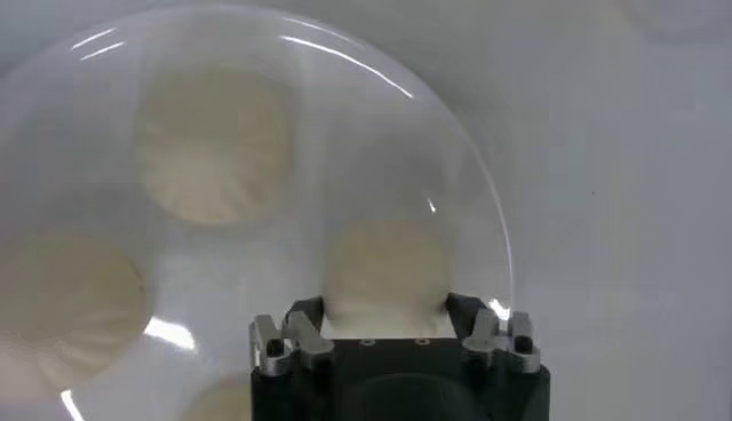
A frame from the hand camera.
In this image, the depth of the surface at (85,20) is roughly 20.2 centimetres.
In this image, the depth of the surface at (251,199) is roughly 21.1 centimetres.
The estimated depth of the surface at (145,404) from the camera is 22.2 centimetres.
The surface at (151,270) sits 21.1 centimetres from the camera.
As far as I can tell, the surface at (617,20) is 27.0 centimetres from the camera.
Looking through the camera, the surface at (50,310) is about 21.6 centimetres away.
